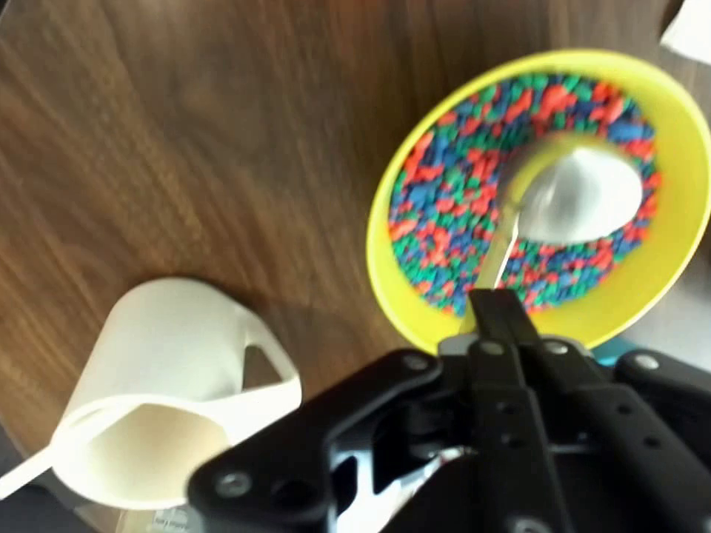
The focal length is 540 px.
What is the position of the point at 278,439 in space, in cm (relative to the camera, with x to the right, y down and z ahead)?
(-1.3, 3.0, 9.6)

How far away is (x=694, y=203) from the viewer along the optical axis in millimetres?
266

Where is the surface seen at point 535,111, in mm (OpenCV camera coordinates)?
(85, -73, 251)

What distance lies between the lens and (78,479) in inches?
10.44

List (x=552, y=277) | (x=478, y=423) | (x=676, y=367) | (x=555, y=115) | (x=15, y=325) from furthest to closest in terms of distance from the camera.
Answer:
1. (x=15, y=325)
2. (x=552, y=277)
3. (x=555, y=115)
4. (x=676, y=367)
5. (x=478, y=423)

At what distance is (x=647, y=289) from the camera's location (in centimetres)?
29.3

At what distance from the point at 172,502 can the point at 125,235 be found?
0.841 ft

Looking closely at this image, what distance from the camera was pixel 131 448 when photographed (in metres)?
0.289

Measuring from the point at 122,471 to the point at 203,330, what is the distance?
0.079m

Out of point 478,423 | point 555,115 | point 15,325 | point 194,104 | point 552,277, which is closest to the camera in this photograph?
point 478,423

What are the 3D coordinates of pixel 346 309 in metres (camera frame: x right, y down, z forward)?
(-0.006, 0.028, 0.356)

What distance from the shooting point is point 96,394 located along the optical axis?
24.8 cm

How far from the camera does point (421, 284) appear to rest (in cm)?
30.0

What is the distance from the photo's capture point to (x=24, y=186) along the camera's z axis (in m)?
0.290

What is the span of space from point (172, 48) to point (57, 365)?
0.704ft

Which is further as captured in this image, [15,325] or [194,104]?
[15,325]

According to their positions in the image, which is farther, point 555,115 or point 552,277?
point 552,277

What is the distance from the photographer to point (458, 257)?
11.77 inches

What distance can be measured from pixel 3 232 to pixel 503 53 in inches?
11.03

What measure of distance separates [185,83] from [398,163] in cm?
11.6

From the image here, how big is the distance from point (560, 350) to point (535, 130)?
163 millimetres

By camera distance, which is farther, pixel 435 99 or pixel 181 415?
pixel 181 415

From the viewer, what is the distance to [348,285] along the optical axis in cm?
34.6
